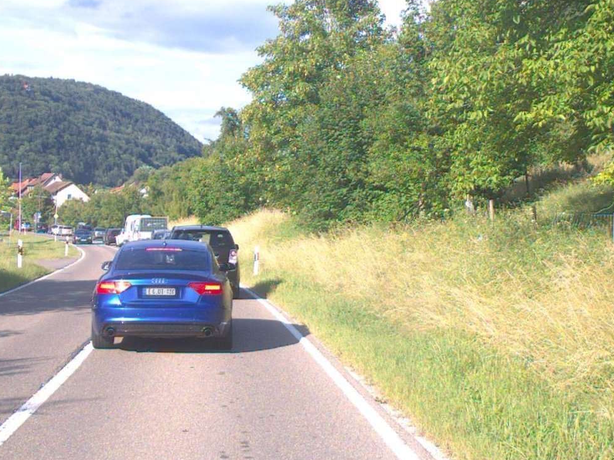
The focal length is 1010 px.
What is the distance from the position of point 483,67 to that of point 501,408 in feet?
31.4

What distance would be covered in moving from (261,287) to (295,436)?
62.8 feet

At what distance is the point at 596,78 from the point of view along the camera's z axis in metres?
17.0

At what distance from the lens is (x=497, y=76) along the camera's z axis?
53.1 feet

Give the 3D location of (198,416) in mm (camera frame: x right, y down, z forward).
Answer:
(-896, 1477, 8407)

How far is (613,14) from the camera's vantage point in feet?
45.2

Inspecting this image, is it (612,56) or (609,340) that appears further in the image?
(612,56)

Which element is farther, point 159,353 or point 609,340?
point 159,353

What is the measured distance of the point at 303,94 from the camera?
1861 inches

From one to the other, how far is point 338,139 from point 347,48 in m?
8.75

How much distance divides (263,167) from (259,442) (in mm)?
43235

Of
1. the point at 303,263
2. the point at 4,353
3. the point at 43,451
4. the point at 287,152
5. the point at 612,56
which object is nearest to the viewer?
the point at 43,451

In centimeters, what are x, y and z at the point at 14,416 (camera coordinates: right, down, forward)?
(-241, 147, 833)

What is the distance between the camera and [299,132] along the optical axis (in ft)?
151

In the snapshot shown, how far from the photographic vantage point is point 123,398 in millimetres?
9472

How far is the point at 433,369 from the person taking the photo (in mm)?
10770

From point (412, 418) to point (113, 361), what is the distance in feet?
14.9

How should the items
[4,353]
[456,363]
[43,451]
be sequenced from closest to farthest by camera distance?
[43,451] < [456,363] < [4,353]

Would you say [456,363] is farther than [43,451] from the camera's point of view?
Yes

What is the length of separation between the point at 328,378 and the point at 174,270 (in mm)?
2573

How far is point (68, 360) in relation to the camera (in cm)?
1193

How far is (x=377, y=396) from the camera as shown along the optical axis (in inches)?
383

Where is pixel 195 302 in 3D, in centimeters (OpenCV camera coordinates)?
(-137, 85, 1234)
